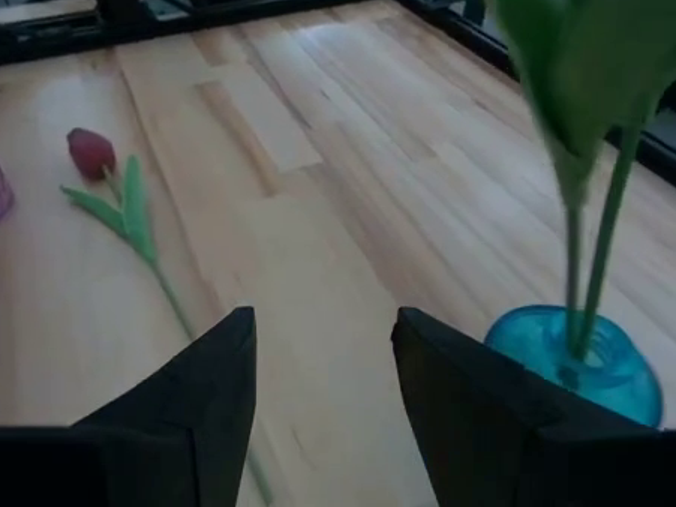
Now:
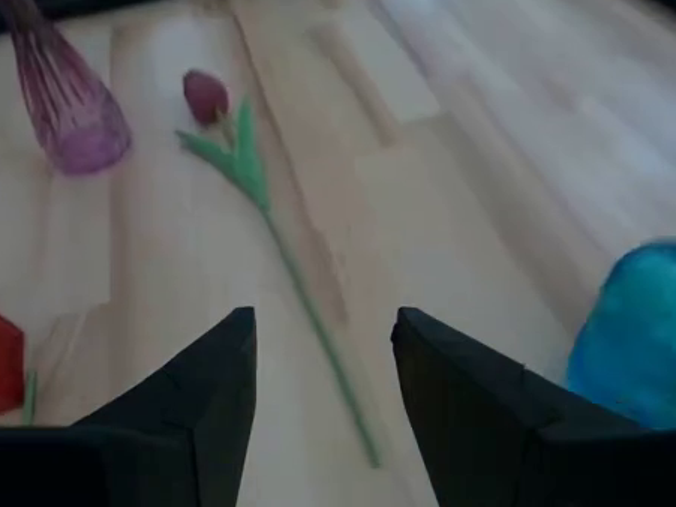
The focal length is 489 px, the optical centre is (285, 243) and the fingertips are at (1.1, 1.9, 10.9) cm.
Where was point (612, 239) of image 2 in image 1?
[480, 284]
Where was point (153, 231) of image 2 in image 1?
[38, 292]
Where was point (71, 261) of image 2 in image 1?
out of view
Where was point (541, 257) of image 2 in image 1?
[420, 301]
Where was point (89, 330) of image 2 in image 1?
out of view
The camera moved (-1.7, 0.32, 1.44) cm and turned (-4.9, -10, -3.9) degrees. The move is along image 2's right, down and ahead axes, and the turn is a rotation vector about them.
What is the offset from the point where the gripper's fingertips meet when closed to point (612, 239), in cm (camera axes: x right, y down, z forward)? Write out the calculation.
Same point in image 1: (480, 284)
Lens distortion: too large to triangulate
Depth ≈ 29.6 cm
Right of the camera ≈ 20.0 cm
Down from the camera ≈ -0.3 cm
From the fingertips = (right, down, depth) - fingertips = (20.0, -0.3, 29.6) - (1.1, 1.9, 10.9) = (18.9, -2.2, 18.7) cm
Between the fingers? no
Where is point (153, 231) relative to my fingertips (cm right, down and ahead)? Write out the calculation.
Same point in image 1: (38, 292)
Lens distortion: small, but the point shifts too little to triangulate reliably
Depth ≈ 33.6 cm
Right of the camera = (x - centre x) * depth / focal length = (153 - 285) * 33.6 / 489 = -9.1 cm
Down from the camera = (y - centre y) * depth / focal length = (231 - 243) * 33.6 / 489 = -0.8 cm
From the fingertips = (right, down, depth) - fingertips = (-9.1, -0.8, 33.6) - (1.1, 1.9, 10.9) = (-10.2, -2.7, 22.7) cm
Between the fingers? no
